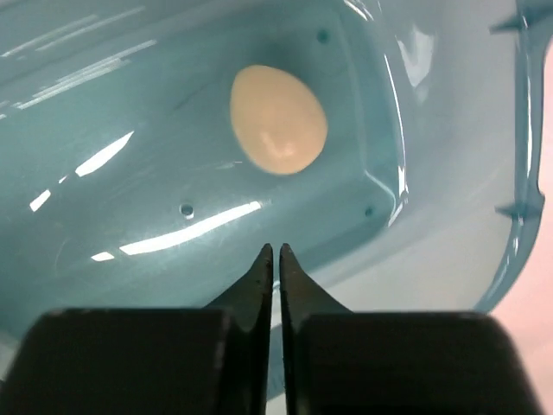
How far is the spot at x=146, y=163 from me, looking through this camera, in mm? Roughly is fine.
approximately 202 mm
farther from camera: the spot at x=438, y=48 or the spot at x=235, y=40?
the spot at x=438, y=48
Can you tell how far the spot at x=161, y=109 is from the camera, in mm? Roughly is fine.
approximately 192 mm
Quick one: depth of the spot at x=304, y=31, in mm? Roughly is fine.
approximately 194 mm
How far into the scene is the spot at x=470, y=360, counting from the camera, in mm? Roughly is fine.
approximately 32 mm
